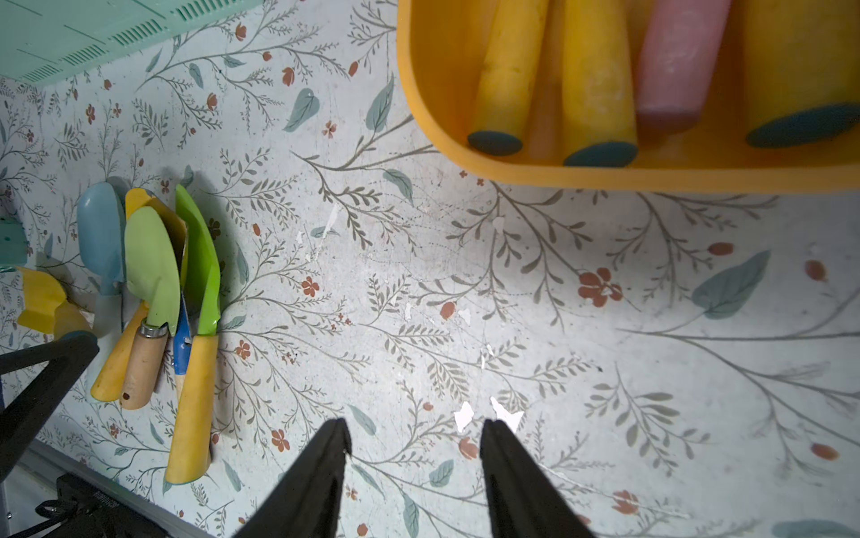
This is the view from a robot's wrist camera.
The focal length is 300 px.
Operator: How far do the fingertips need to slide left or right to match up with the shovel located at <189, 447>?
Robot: I'd say 17.2 cm left.
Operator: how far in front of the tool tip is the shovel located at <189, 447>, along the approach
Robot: Around 8.1 cm forward.
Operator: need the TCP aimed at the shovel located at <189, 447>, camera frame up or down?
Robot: I'd say down.
